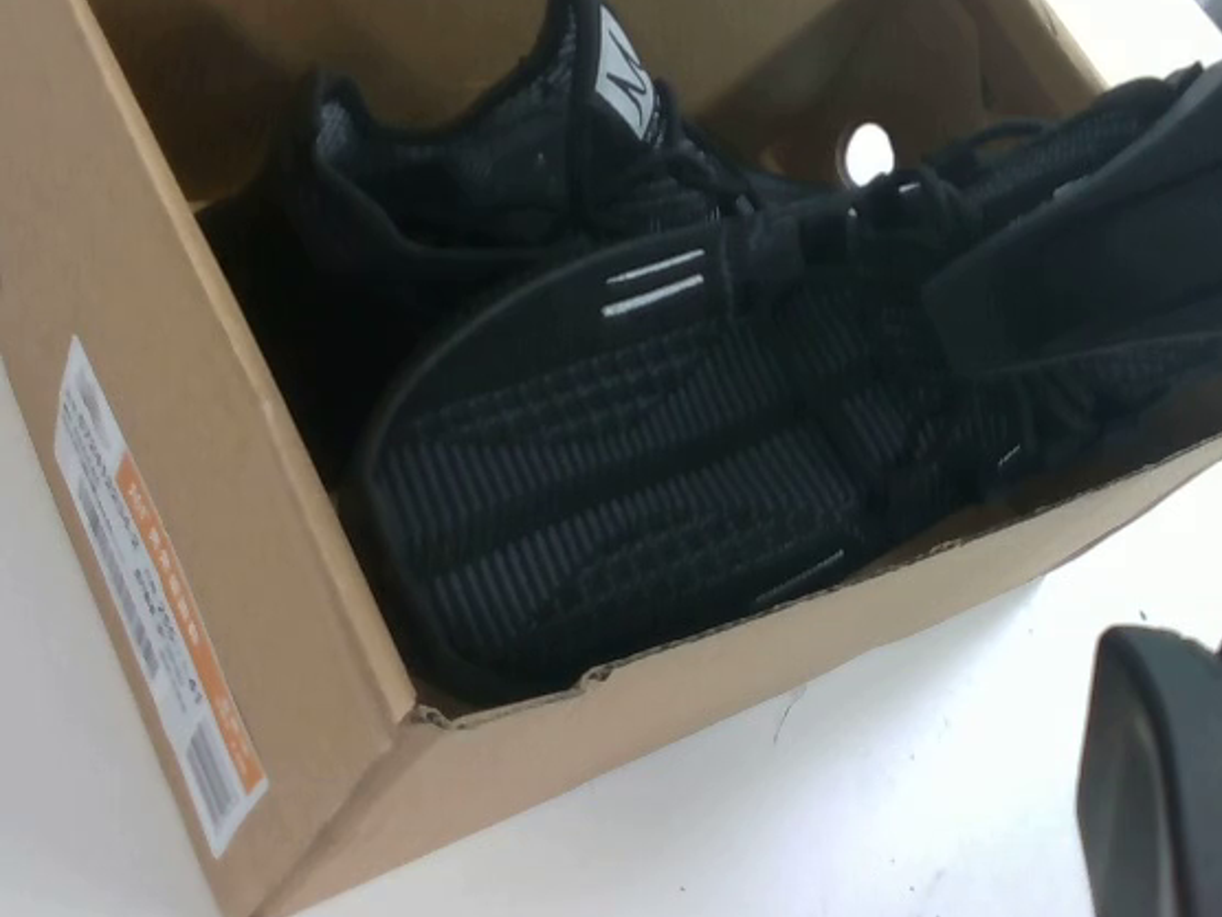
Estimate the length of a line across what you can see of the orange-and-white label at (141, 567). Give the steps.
Actual size ≈ 10.6 cm
Edges: (65, 374), (240, 818)
Size in the image = √((240 − 65)² + (818 − 374)²) = 477 px
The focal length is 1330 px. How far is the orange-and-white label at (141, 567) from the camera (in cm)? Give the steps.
Distance = focal length × actual size / size in the image = 1330 × 10.6 / 477 = 29.6 cm
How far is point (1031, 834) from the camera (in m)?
0.417
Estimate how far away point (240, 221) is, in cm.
31.5
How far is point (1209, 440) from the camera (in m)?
0.346
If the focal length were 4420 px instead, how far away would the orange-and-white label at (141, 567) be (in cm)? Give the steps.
Distance = focal length × actual size / size in the image = 4420 × 10.6 / 477 = 98.2 cm
